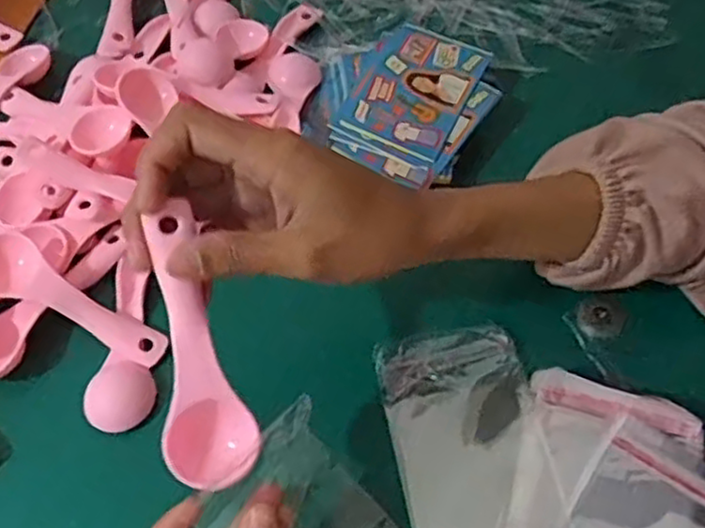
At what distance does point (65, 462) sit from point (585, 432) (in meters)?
0.259

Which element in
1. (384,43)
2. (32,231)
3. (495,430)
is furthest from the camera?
(384,43)

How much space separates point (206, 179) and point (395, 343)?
14.8 cm

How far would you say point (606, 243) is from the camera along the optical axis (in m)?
0.327

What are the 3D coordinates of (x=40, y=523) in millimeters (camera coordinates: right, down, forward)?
(-155, 128, 349)

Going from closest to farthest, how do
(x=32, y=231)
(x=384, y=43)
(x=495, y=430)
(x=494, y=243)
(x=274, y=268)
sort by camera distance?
(x=274, y=268) < (x=494, y=243) < (x=495, y=430) < (x=32, y=231) < (x=384, y=43)

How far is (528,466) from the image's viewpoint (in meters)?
0.337

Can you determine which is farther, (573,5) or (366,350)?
(573,5)

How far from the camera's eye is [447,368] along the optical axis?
14.63 inches

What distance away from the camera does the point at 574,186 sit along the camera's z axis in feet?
1.062

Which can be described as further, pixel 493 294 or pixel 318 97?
pixel 318 97

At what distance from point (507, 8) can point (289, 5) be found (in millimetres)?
153

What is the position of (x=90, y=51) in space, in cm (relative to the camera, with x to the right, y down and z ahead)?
(-18.4, -15.0, 48.2)

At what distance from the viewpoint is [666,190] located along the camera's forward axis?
12.52 inches

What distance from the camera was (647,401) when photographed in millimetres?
341

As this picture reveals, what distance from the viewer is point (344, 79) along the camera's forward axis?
17.71 inches

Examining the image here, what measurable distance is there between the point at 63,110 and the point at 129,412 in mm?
193

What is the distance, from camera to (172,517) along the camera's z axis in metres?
0.296

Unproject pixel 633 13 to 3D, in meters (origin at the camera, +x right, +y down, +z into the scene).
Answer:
(0.189, -0.170, 0.476)

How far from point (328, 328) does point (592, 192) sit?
149mm

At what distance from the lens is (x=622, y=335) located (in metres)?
0.374

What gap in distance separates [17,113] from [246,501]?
28.9cm

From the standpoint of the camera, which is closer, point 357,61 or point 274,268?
point 274,268
